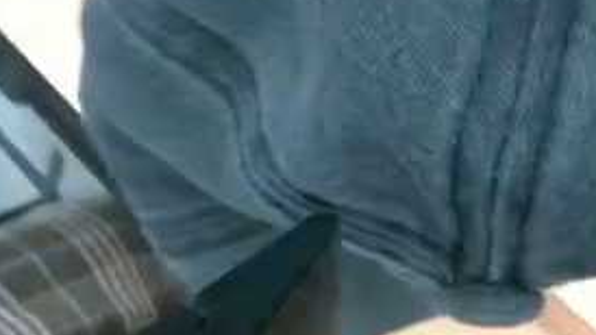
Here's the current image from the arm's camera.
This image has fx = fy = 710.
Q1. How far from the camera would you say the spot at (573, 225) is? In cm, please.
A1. About 9.1 cm

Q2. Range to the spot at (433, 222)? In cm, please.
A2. About 9.9 cm

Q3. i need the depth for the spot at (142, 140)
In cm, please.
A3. About 13.6 cm

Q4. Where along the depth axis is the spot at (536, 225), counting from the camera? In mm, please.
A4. About 92 mm

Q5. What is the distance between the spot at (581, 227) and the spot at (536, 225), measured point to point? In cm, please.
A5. About 0.6 cm

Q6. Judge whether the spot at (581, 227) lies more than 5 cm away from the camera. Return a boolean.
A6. True

